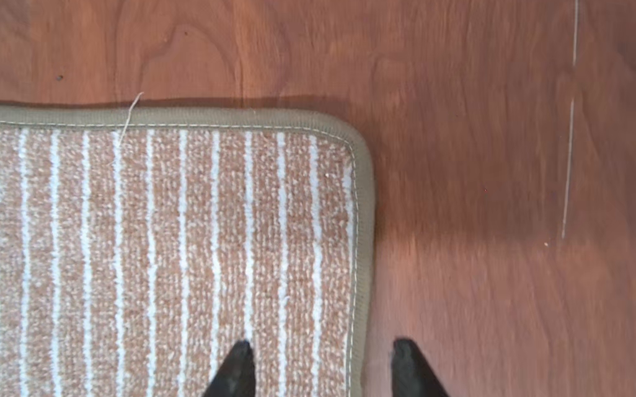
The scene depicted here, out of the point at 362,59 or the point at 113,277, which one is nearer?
the point at 362,59

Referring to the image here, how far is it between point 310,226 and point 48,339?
11.7cm

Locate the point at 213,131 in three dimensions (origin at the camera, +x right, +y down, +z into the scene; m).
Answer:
(-0.041, -0.026, 0.166)

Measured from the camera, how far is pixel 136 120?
0.558ft

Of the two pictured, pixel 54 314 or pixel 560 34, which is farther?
pixel 54 314

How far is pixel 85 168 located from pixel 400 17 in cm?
14.0

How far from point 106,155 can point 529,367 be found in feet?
0.592

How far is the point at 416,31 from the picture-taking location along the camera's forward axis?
0.495 ft

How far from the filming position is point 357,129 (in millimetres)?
158

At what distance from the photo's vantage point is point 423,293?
162 mm

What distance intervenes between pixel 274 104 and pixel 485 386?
0.416ft

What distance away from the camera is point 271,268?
0.169m

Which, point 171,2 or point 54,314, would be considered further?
point 54,314

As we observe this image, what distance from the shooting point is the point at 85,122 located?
173mm

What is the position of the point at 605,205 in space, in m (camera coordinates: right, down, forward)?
(0.104, 0.002, 0.149)

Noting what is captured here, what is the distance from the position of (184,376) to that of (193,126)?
3.63 inches

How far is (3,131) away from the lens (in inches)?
7.02

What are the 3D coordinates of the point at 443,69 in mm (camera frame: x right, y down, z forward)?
(48, -46, 151)

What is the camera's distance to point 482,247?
0.515 ft

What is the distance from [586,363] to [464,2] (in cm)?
13.1

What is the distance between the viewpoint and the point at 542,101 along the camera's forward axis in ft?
0.484
